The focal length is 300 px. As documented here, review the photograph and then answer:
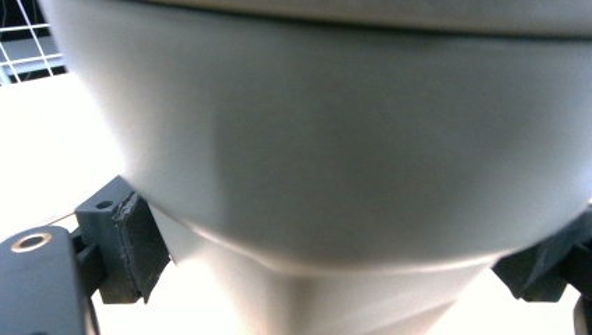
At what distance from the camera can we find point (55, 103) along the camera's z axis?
297 millimetres

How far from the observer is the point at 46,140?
0.241m

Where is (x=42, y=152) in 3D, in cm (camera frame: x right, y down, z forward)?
(-19.1, -1.1, 22.7)

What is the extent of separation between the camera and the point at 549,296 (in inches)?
3.03

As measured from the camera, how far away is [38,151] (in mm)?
228

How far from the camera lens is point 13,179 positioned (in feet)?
0.660

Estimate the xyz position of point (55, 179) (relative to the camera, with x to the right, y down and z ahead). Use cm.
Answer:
(-16.3, 0.8, 20.3)

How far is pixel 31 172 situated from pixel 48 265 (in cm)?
20.1

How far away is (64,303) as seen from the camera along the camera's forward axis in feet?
0.169

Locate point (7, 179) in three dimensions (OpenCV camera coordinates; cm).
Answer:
(-19.2, 0.8, 20.1)

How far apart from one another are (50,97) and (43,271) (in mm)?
341

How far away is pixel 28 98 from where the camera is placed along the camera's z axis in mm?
307

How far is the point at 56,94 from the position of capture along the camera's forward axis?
317 millimetres

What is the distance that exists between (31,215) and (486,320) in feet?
0.840

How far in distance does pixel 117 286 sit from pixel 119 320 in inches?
3.13

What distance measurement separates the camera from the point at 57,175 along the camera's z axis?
20.6 cm
